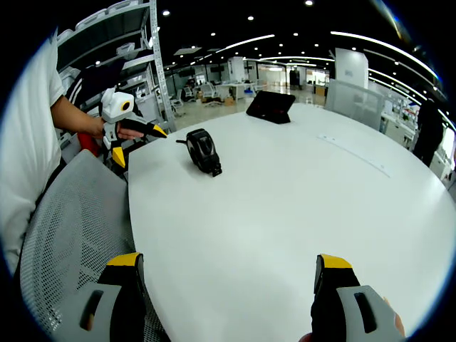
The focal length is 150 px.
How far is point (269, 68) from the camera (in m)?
4.573
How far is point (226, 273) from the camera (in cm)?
15.8
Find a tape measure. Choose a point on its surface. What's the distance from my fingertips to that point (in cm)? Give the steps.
Where the fingertips would meet: at (235, 249), depth: about 12.5 cm
Tape measure: at (204, 151), depth: about 30.1 cm
Ahead = object depth - fingertip depth = 30.1 - 12.5 = 17.6 cm
Right of the fingertips: about -5.8 cm
Down from the fingertips: about -12.2 cm
Distance = sqrt(ahead^2 + right^2 + down^2) = sqrt(17.6^2 + (-5.8)^2 + (-12.2)^2) = 22.2 cm
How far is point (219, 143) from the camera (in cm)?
43.0
